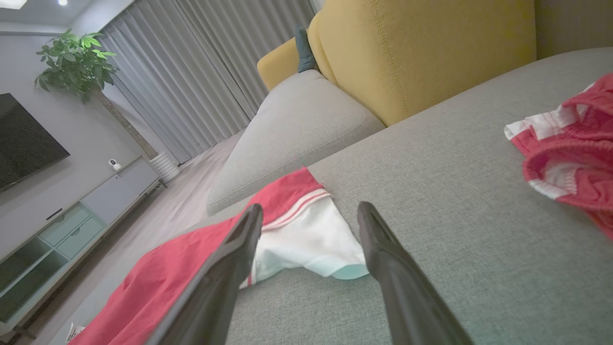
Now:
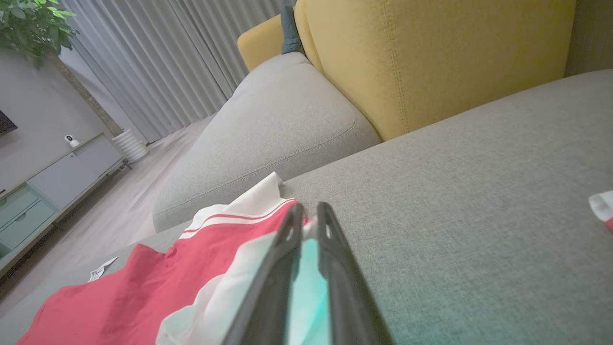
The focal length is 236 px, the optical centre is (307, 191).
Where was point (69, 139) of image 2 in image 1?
[112, 163]
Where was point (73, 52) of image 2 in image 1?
[114, 87]
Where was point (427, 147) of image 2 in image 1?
[415, 122]
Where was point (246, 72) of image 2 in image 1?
[266, 92]
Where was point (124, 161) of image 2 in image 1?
[160, 180]
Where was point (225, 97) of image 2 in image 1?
[247, 117]
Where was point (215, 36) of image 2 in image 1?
[236, 63]
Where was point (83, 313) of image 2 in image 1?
[187, 245]
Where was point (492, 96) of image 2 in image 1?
[473, 85]
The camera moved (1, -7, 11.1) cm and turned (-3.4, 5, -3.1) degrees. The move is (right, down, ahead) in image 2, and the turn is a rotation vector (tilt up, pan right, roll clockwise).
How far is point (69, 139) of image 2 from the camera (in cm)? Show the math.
Match in image 1: (112, 163)
Lens distortion: too large to triangulate
Estimated depth ≈ 240.1 cm
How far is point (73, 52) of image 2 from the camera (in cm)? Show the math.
Match in image 1: (114, 87)
Lens distortion: too large to triangulate
Estimated depth ≈ 273.6 cm
